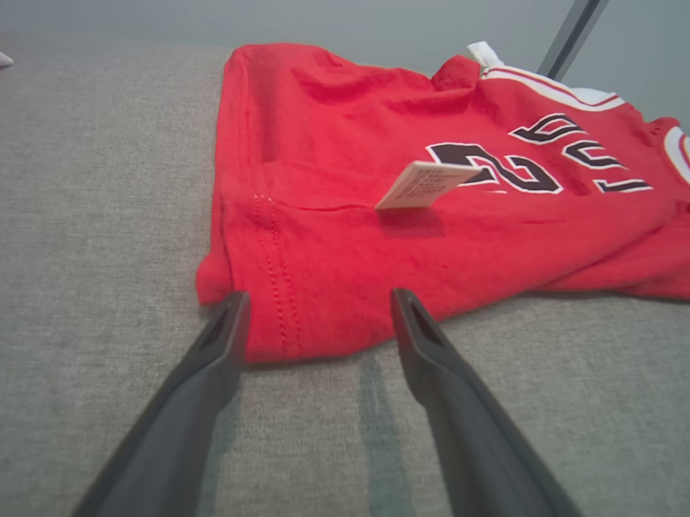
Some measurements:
measured depth of the small white tag seen at 423,183 (centimetres) = 13.2
camera range to the spot at pixel 525,143 (centimetres) = 24.6
depth difference (the spot at pixel 564,453 farther than the spot at pixel 122,464) (centimetres) = 6.4
the spot at pixel 107,198 or the spot at pixel 44,383 in front = spot at pixel 44,383
the spot at pixel 75,230 depth (from camera) (centimetres) = 13.1
the spot at pixel 92,330 z distance from camera (centimetres) = 10.8
